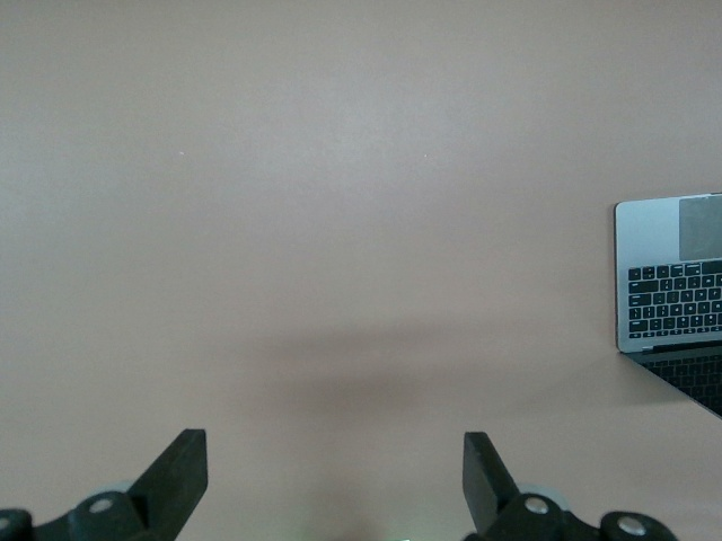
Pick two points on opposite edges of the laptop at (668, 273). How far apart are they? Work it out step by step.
Real span ≈ 24.6 cm
Edges: (668, 197), (668, 382)
Apparent span = 382 − 197 = 185 px
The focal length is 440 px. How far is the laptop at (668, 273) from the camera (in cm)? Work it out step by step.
Distance = focal length × real span / apparent span = 440 × 24.6 / 185 = 58.5 cm
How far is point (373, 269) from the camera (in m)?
0.605
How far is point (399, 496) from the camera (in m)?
0.648
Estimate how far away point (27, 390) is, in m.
0.637
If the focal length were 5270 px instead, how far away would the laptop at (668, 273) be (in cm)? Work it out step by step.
Distance = focal length × real span / apparent span = 5270 × 24.6 / 185 = 700.8 cm
